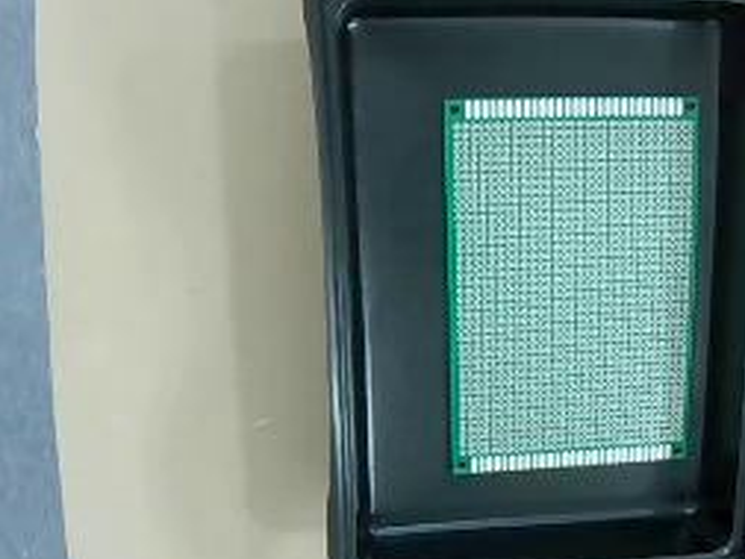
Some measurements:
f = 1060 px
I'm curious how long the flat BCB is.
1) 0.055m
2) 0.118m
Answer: 2
